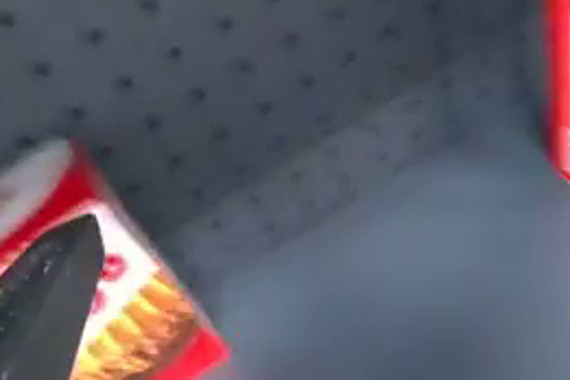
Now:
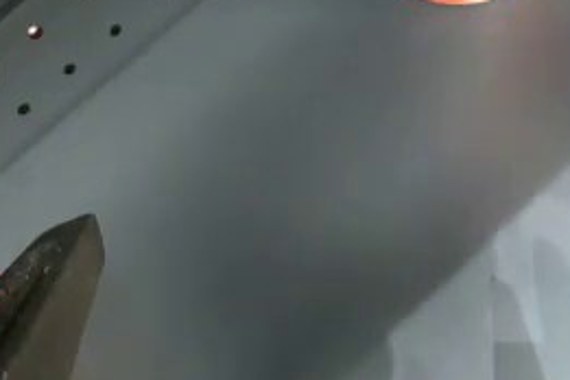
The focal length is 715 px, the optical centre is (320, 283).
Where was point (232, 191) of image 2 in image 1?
[417, 306]
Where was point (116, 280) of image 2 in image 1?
[322, 357]
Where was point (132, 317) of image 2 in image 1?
out of view
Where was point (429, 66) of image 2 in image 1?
out of view
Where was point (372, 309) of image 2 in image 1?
out of view
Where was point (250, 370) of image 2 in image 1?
out of view
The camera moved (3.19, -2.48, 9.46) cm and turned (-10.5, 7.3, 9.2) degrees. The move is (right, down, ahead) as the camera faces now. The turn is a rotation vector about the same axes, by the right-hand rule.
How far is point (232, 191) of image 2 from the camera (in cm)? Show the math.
Match in image 1: (417, 306)
Lens distortion: small
Corrected for the turn = (417, 306) rotated by (10.5, -7.3, -9.2) degrees = (318, 166)
Disparity in x = 318 - 232 = 86 px
Pixels from centre = 318 - 320 = -2 px
Depth = (focal length · move right - pixels from centre · move ahead) / disparity = (715 · 3.19 - (-2) · 9.46) / 86 = (2280.85 - (-18.92)) / 86 = 2299.77 / 86 = 26.7 cm
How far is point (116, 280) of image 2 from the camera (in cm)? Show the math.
Match in image 1: (322, 357)
Lens distortion: small
Corrected for the turn = (322, 357) rotated by (10.5, -7.3, -9.2) degrees = (232, 232)
Disparity in x = 232 - 116 = 116 px
Pixels from centre = 232 - 320 = -88 px
Depth = (focal length · move right - pixels from centre · move ahead) / disparity = (715 · 3.19 - (-88) · 9.46) / 116 = (2280.85 - (-832.48)) / 116 = 3113.33 / 116 = 26.8 cm
